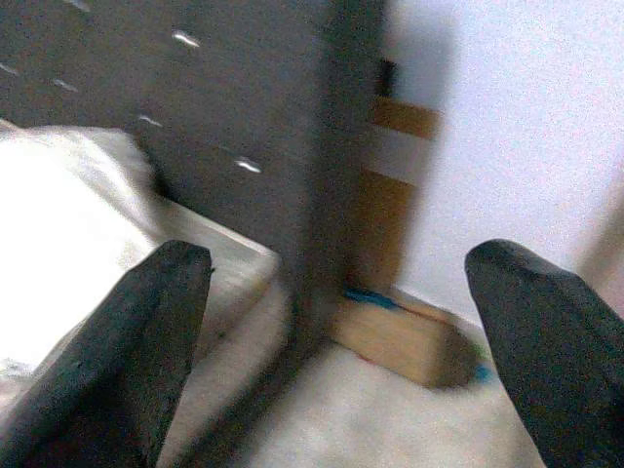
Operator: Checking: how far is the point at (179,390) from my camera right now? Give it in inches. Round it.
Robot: about 3 in
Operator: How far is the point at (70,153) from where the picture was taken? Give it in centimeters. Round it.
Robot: about 63 cm
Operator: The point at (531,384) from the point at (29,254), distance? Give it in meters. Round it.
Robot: about 0.52 m
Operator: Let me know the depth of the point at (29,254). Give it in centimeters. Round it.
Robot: about 44 cm
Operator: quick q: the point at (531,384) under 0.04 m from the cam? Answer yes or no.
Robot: no
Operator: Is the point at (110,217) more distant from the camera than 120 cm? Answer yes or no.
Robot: no
